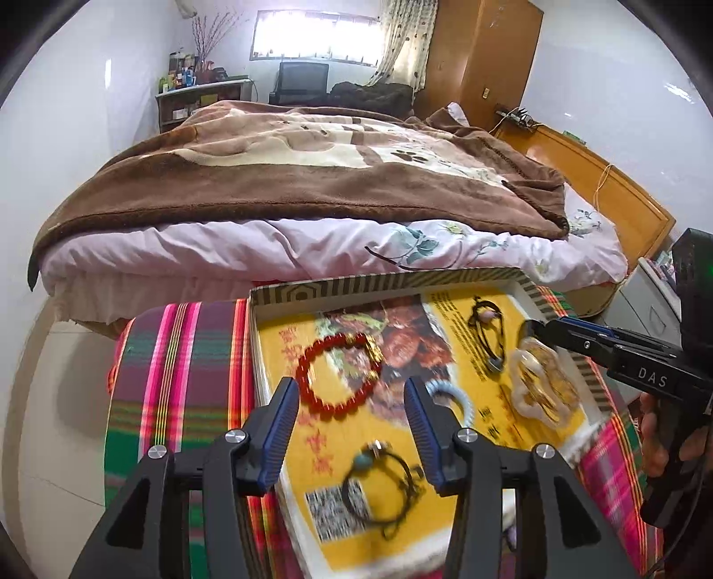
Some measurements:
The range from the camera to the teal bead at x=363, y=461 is 0.159 metres.
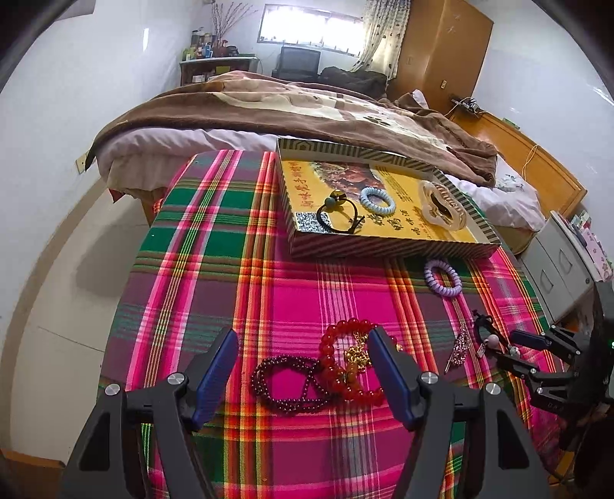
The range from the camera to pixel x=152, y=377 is 0.128 metres.
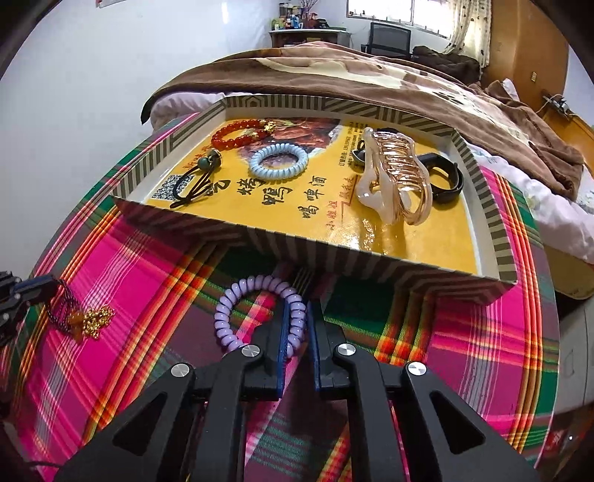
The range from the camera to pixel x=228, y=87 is 0.493 metres.
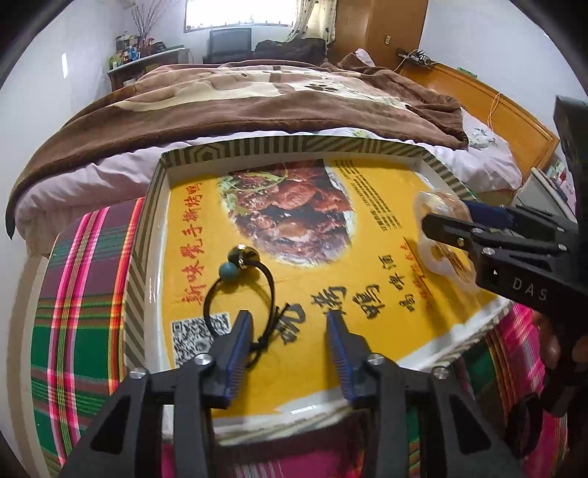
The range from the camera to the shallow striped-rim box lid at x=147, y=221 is 0.138 metres.
